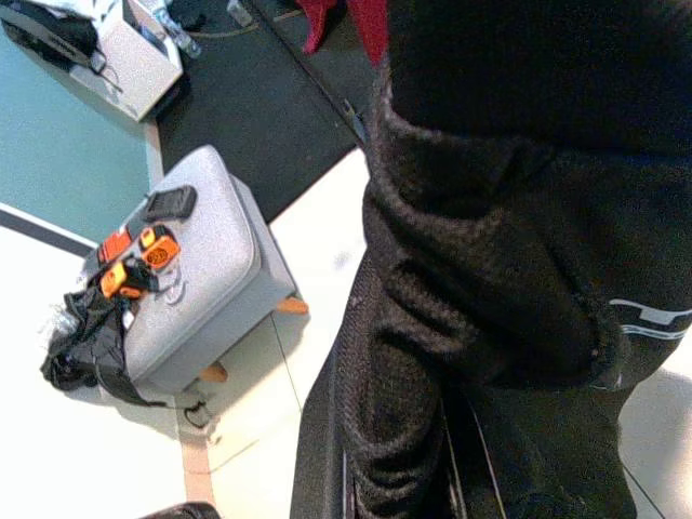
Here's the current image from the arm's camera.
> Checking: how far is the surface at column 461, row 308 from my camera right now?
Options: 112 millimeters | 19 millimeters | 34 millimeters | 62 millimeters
62 millimeters
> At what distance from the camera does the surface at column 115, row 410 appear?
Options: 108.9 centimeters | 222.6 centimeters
108.9 centimeters
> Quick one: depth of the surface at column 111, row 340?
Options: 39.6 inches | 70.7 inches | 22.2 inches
39.6 inches
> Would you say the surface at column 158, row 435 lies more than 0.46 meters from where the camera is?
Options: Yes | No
Yes
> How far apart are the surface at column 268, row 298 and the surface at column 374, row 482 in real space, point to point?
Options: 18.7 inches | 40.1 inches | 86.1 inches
40.1 inches
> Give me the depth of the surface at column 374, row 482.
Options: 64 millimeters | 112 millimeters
64 millimeters
